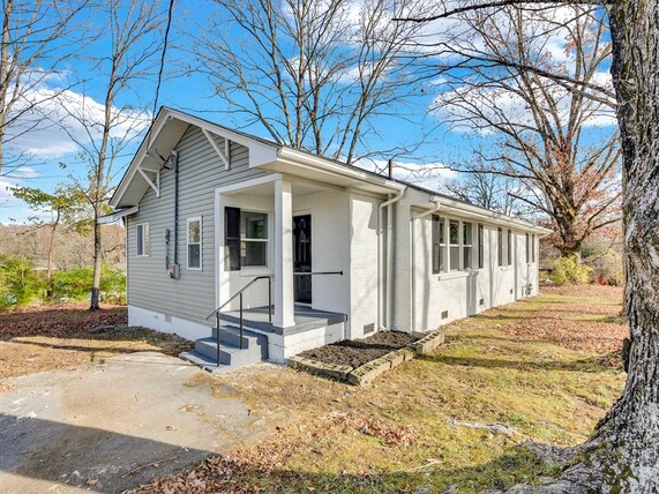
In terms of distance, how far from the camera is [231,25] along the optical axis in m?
16.1

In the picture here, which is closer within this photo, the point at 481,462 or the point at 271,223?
the point at 481,462

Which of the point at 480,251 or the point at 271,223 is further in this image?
the point at 480,251

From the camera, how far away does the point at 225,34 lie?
16229 millimetres

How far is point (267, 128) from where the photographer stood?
18.1 m

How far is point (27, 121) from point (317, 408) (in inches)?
496

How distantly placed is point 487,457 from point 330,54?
18.0m

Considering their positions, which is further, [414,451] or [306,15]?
[306,15]

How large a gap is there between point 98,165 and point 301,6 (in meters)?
11.4

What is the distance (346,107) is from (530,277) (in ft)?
39.6

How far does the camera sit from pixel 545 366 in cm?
584

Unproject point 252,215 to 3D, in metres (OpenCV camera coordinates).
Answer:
(-1.71, -0.70, 7.71)

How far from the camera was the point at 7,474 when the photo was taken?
3.12 meters

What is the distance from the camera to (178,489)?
2.80 meters

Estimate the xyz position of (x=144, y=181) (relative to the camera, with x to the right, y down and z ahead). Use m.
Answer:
(-4.84, -1.71, 9.12)

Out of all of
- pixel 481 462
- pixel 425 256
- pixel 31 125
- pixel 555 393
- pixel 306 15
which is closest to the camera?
pixel 481 462

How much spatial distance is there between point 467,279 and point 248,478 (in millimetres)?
8664

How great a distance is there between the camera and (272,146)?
200 inches

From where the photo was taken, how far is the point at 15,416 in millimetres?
4239

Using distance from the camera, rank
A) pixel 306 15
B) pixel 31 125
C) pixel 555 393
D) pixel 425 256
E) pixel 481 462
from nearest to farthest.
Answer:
pixel 481 462, pixel 555 393, pixel 425 256, pixel 31 125, pixel 306 15

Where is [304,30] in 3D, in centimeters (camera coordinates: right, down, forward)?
(-120, -1021, 1642)

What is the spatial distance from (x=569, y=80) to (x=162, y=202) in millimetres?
8897

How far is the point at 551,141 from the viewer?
1796 centimetres
